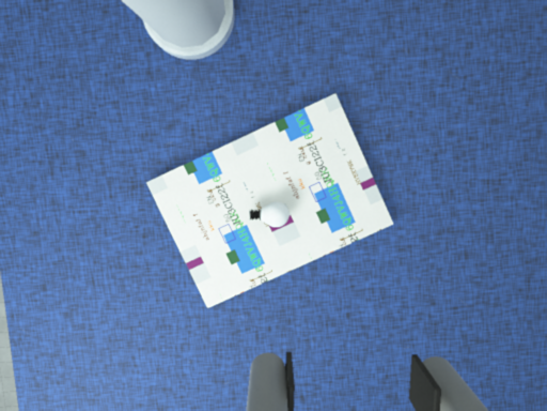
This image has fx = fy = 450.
Query: If I'm looking through this camera, how far away is the bulb near (271, 214) (inches)?
Result: Approx. 17.4 inches
Query: If I'm looking through this camera, how far away is the book near (258, 176) (inches)?
Result: Approx. 18.2 inches
Query: If I'm looking through this camera, how far away is the spot at pixel (428, 278) (inches)?
Result: Approx. 19.0 inches
Query: If I'm looking through this camera, how far away is the spot at pixel (281, 178) (inches)?
Result: Approx. 18.2 inches
Query: If I'm looking through this camera, how far away is the spot at pixel (498, 94) (inches)?
Result: Approx. 18.2 inches
Query: If I'm looking through this camera, how far away is the spot at pixel (498, 262) (inches)?
Result: Approx. 18.9 inches
